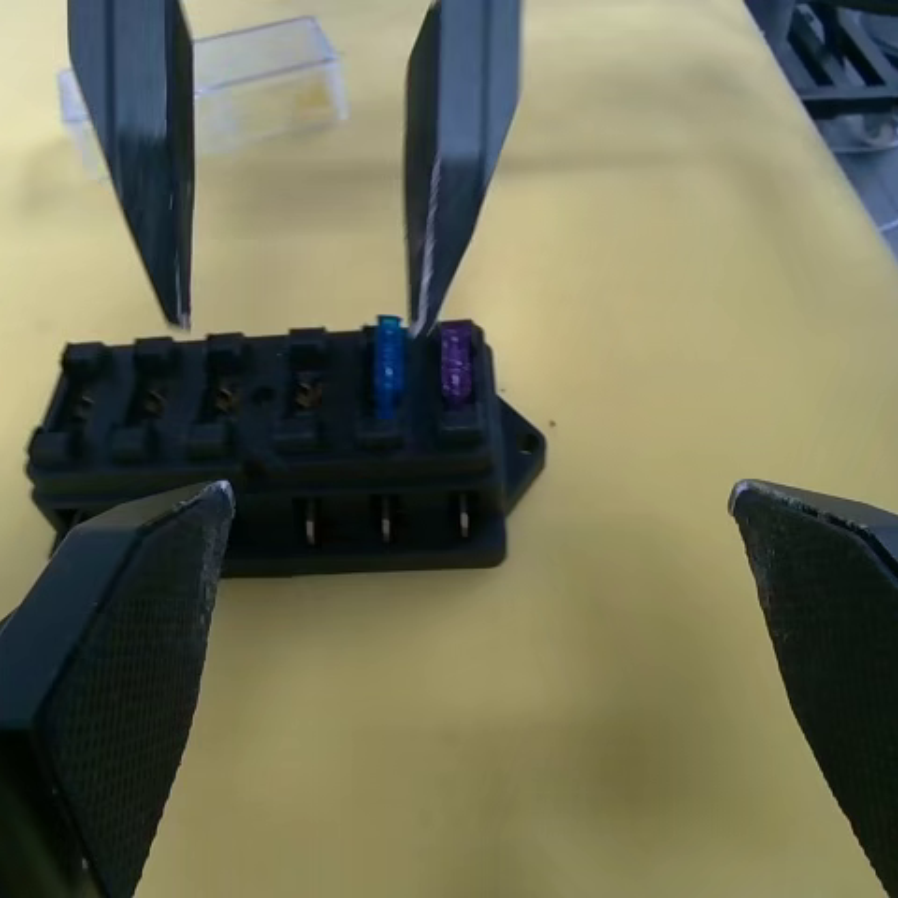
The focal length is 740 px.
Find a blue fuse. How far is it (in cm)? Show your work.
Location: (391, 365)
Opposite edges: (389, 317), (389, 420)
Apparent size = 420 - 317 = 103 px
Physical size ≈ 2.0 cm
Distance = focal length * physical size / apparent size = 740 * 2.0 / 103 = 14.4 cm
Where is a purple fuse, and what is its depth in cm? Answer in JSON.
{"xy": [455, 362], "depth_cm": 13.7}
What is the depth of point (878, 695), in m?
0.07
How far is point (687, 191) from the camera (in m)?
0.21
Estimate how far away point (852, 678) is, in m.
0.07
